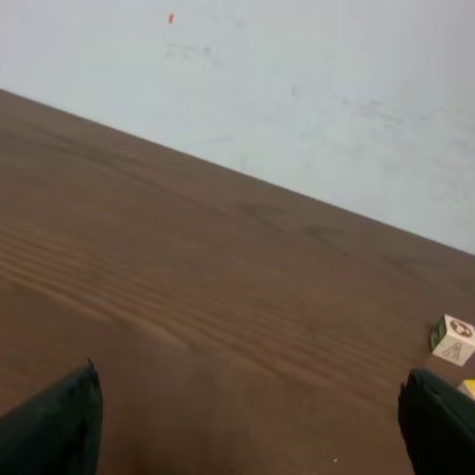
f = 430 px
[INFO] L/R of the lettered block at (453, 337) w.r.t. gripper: Right.
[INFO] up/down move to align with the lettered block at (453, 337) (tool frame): 17.7 cm down.
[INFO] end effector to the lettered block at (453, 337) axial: 23.6 cm.
